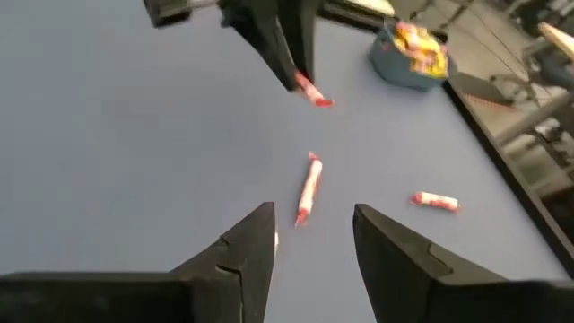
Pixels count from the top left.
**How far ahead of your fingertips is the thin pink-and-white candy stick located at (316, 169), counting only the way the gripper faces?
(a) 49 mm
(b) 98 mm
(c) 196 mm**
(c)

**Is the thin pink-and-white candy stick located at (316, 169) within 50 mm of the gripper's line of approach?
(a) Yes
(b) No**
(b)

